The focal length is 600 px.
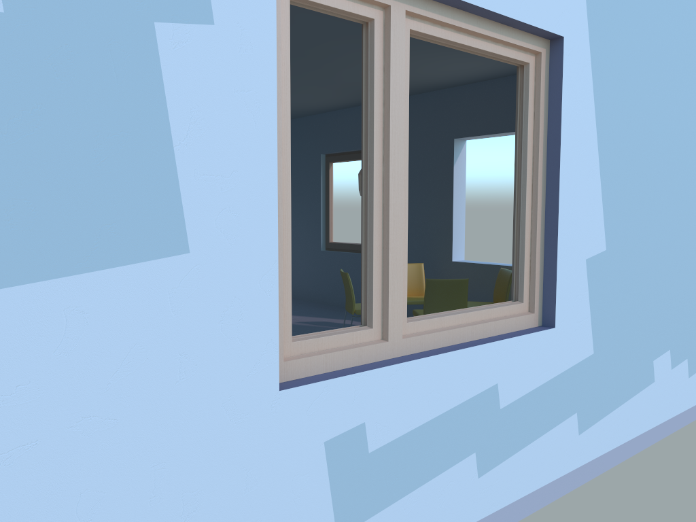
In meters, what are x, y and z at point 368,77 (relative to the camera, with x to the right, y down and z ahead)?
(0.07, -0.62, 2.03)

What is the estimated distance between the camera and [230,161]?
5.20ft

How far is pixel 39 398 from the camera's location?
1320 mm

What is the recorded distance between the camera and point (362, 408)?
1954mm

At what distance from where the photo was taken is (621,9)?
290cm

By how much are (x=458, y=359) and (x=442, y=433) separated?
0.91ft

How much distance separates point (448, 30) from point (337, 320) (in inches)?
191

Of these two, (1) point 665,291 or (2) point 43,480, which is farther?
(1) point 665,291

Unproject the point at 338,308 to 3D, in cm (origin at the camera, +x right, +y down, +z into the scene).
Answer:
(-12, 60, 769)

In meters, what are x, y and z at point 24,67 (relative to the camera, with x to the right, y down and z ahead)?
(-0.68, -0.40, 1.26)

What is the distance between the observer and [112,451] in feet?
4.70

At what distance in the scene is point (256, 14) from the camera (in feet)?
5.28

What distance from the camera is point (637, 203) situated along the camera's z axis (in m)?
3.14

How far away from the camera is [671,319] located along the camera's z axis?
351 cm

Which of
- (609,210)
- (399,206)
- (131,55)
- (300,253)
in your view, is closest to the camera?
(131,55)

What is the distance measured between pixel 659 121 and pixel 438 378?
6.83 feet

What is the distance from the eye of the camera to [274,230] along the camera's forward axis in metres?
1.69

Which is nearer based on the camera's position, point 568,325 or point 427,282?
point 568,325

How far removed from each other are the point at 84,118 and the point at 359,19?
3.33ft

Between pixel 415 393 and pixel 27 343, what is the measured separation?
1269mm

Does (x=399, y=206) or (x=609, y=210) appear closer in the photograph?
(x=399, y=206)

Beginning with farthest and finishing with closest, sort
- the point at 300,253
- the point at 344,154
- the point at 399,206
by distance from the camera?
1. the point at 300,253
2. the point at 344,154
3. the point at 399,206

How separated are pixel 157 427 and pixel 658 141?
117 inches
